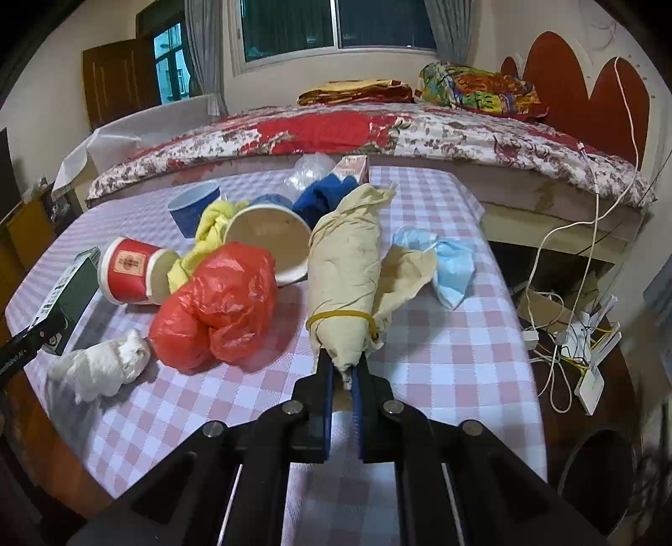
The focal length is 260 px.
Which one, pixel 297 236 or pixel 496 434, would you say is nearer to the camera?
pixel 496 434

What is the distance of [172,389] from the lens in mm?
146

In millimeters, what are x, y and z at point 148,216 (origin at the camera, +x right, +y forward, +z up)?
(-382, 399, 146)

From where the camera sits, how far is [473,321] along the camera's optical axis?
165 mm

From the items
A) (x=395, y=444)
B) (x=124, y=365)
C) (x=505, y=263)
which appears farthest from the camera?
(x=505, y=263)

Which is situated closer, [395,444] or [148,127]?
[395,444]

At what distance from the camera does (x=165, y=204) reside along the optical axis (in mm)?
425

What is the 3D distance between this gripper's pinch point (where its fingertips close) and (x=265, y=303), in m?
0.06

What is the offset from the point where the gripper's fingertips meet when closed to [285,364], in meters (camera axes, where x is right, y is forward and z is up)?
(-0.036, 0.029, -0.012)

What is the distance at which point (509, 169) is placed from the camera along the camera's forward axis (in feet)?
1.27

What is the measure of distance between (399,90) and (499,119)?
1.380 ft

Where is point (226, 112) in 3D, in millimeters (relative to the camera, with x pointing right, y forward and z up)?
(-952, 1641, 1492)

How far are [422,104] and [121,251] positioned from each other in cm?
114.8

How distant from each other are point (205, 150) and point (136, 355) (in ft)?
1.73

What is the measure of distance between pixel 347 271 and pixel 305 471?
103 millimetres

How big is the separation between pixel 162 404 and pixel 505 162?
0.60 meters

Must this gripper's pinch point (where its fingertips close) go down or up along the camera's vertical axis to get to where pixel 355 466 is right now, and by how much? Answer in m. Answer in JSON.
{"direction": "down", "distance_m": 0.053}

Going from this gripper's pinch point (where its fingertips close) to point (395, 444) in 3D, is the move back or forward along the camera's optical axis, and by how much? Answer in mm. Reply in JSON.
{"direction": "back", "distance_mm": 68}

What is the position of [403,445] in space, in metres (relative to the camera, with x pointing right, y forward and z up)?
(0.016, 0.055, -0.040)

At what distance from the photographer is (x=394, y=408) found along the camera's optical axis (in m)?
0.07

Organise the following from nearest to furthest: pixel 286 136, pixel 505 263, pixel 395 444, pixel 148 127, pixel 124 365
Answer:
pixel 395 444 → pixel 124 365 → pixel 286 136 → pixel 505 263 → pixel 148 127

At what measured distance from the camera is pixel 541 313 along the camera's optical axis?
58.7 centimetres

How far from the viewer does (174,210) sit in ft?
0.87

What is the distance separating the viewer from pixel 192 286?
151mm

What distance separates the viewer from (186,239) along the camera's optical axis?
0.30 m

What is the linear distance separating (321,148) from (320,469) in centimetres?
49.3

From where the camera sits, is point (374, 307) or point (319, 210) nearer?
point (374, 307)
